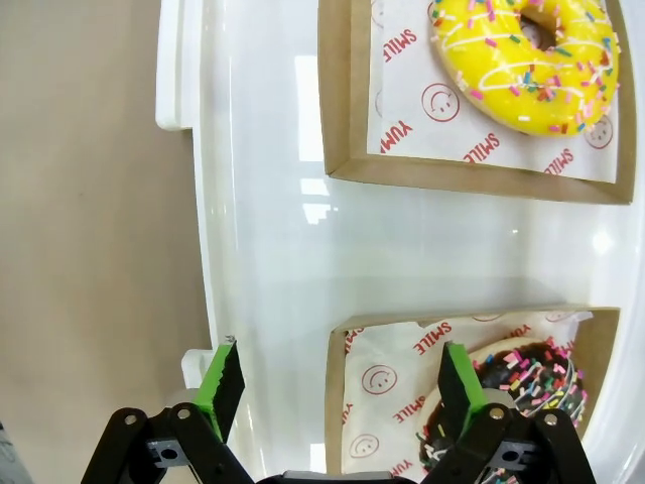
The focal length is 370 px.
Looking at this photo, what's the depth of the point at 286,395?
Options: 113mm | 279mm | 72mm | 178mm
178mm
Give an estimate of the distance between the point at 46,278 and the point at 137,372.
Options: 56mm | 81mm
81mm
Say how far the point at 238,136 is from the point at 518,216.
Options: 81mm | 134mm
134mm
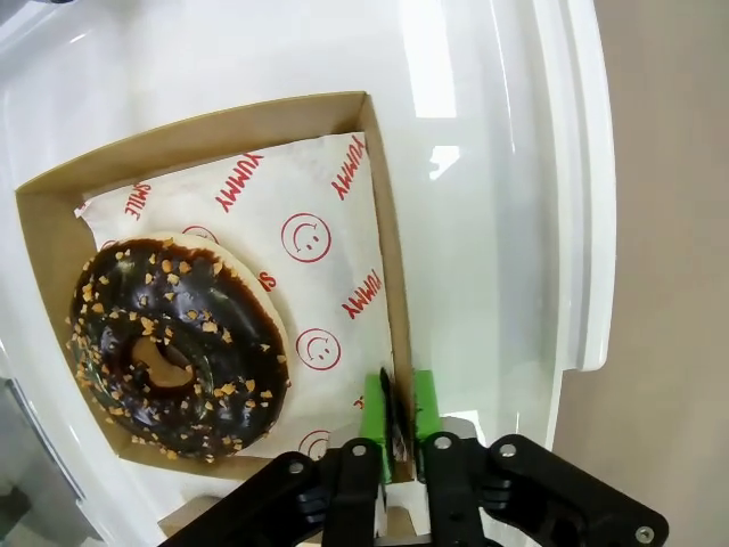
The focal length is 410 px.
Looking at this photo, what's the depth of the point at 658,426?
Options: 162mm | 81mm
162mm
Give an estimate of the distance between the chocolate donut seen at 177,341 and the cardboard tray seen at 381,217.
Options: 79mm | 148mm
79mm
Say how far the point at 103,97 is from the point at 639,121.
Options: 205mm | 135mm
205mm
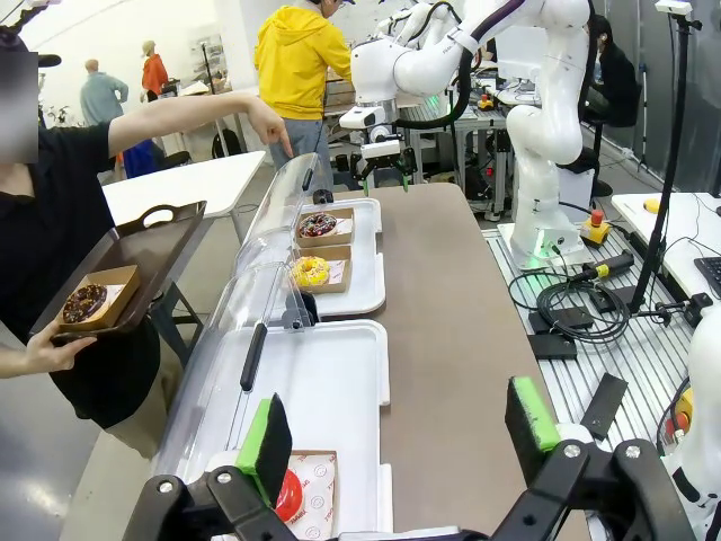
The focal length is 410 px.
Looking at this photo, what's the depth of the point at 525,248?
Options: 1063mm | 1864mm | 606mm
1063mm
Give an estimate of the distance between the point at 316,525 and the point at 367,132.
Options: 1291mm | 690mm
690mm
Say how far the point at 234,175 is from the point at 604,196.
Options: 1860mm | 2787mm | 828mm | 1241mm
2787mm
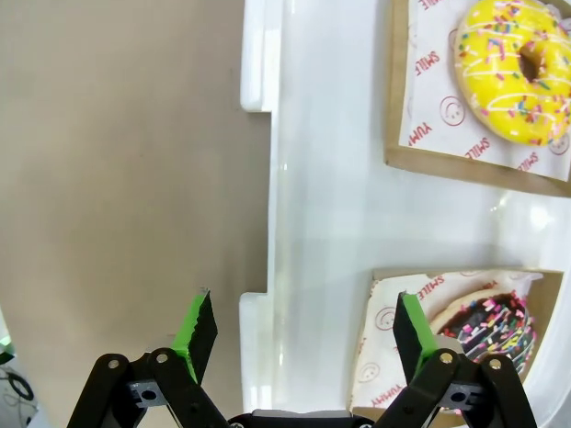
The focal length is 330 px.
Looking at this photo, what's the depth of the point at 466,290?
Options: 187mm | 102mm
187mm
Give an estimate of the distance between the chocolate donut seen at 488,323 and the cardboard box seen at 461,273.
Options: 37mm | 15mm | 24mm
37mm
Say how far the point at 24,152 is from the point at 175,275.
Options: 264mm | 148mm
148mm
